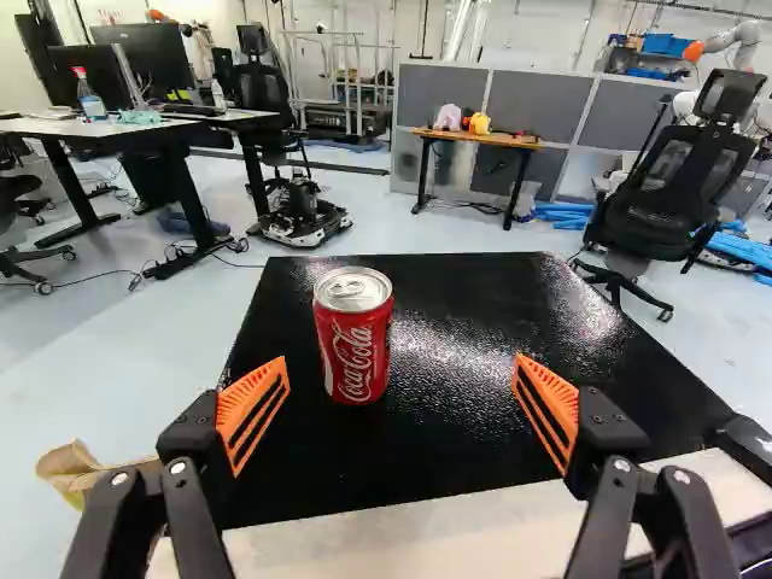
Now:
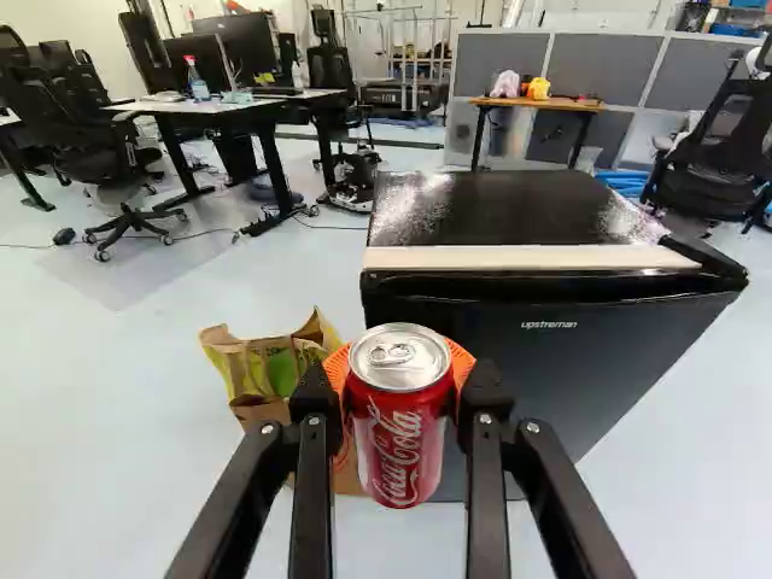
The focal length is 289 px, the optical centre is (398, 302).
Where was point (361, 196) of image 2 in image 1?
[298, 228]
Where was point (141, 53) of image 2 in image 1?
[42, 60]
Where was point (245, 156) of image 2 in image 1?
[159, 178]
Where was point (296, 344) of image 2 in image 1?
hidden
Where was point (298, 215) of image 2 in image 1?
[221, 251]
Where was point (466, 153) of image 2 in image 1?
[412, 181]
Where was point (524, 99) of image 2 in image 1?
[466, 133]
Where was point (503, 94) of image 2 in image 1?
[446, 127]
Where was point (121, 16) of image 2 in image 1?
[17, 18]
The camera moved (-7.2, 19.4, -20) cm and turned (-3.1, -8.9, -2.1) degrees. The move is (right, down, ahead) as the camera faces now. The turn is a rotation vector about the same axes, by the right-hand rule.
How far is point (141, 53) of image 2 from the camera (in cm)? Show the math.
In image 1: (42, 60)
Lens distortion: too large to triangulate
Estimated depth ≈ 335.0 cm
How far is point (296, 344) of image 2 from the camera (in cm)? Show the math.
In image 1: hidden, so can't triangulate
Estimated depth ≈ 95.1 cm
